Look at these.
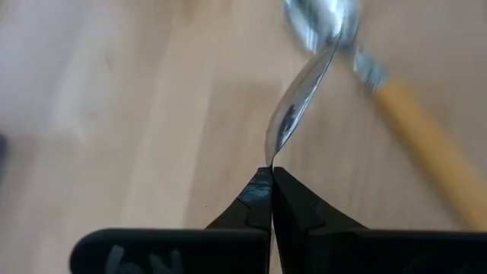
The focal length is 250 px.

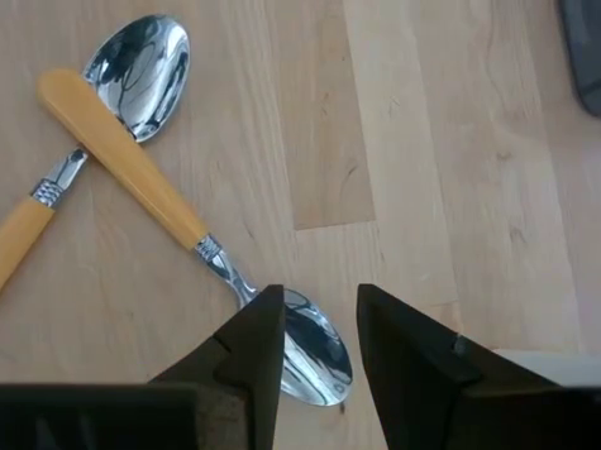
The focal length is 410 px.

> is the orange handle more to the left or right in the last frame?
Left.
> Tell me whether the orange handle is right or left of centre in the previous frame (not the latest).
Right.
